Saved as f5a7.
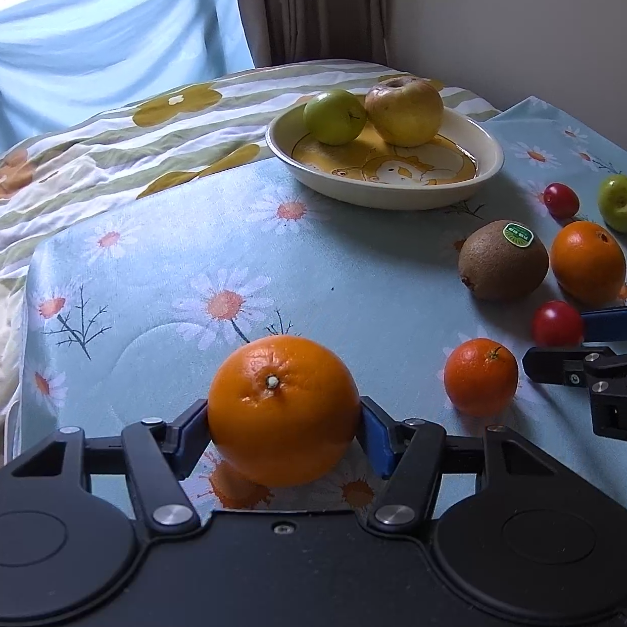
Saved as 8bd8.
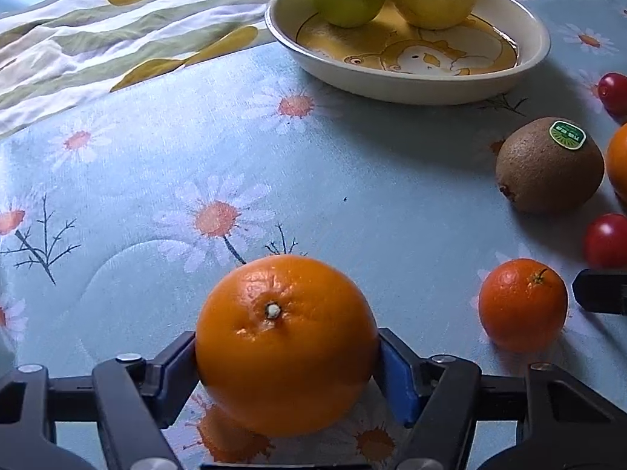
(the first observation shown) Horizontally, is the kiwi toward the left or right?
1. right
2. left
1
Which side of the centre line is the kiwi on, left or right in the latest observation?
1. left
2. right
2
